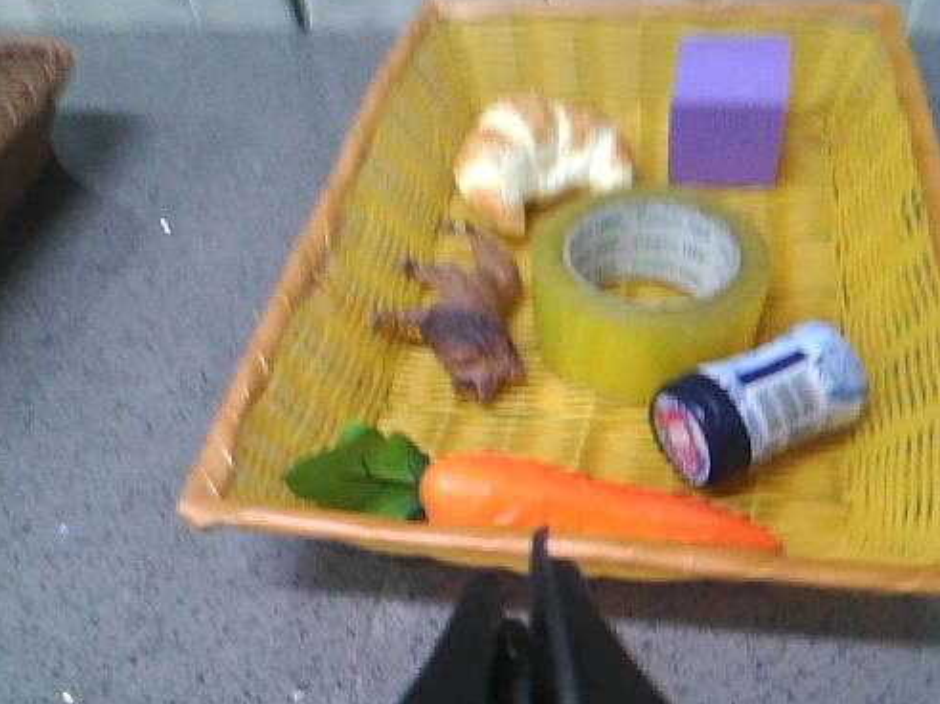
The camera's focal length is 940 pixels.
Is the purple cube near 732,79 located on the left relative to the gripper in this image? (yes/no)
No.

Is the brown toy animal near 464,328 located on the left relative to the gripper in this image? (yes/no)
Yes.

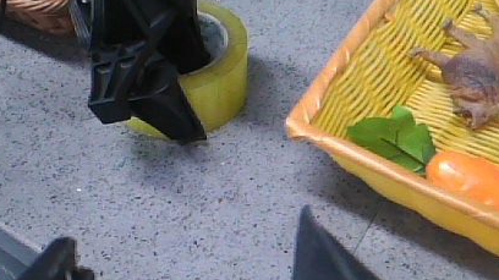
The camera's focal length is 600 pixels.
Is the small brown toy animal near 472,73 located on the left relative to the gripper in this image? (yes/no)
No.

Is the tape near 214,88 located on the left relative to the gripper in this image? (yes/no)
No.

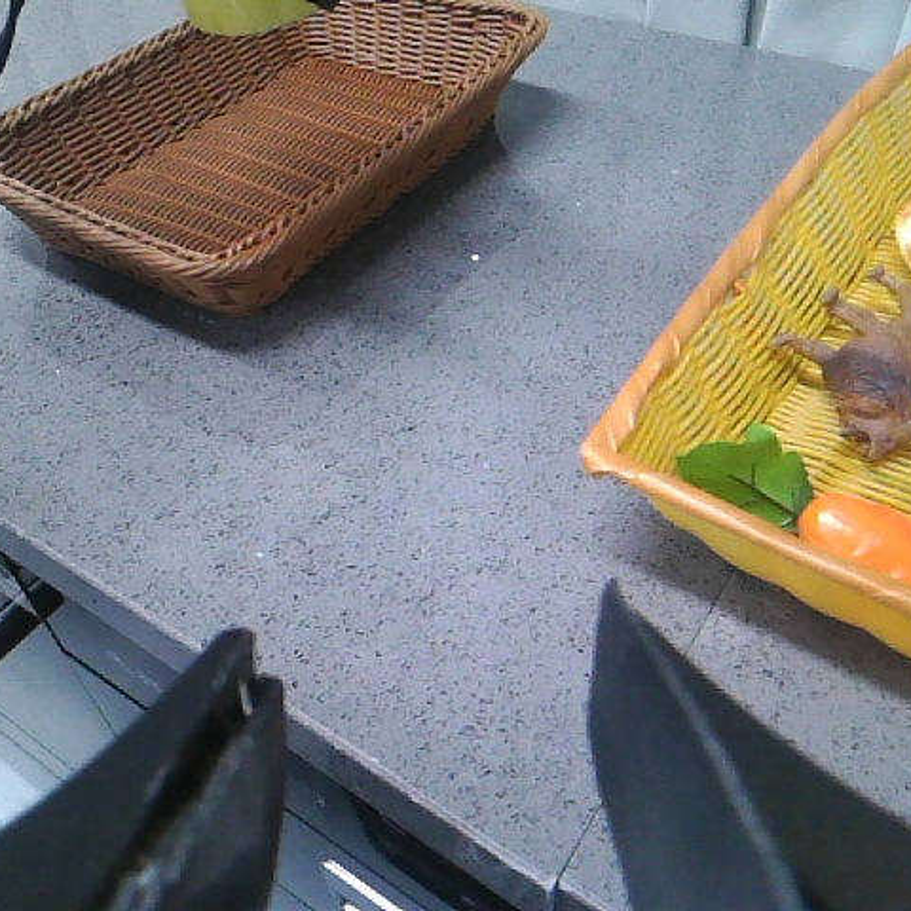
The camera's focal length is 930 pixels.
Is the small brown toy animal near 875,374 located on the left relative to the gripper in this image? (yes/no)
No.

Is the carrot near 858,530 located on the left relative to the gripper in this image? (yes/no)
No.

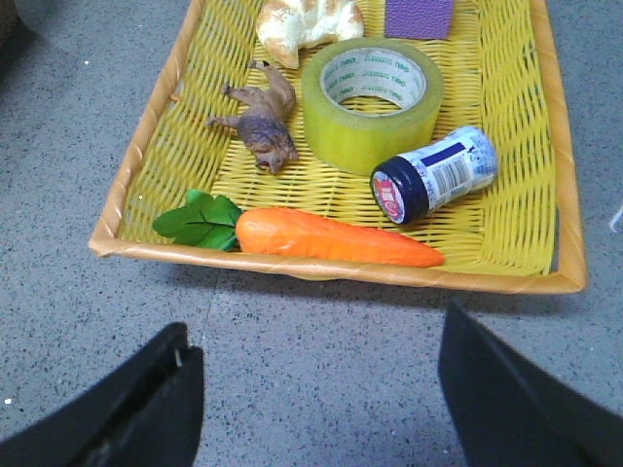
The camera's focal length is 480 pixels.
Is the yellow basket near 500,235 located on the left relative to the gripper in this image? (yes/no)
No.

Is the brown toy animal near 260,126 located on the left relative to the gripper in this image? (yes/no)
Yes.

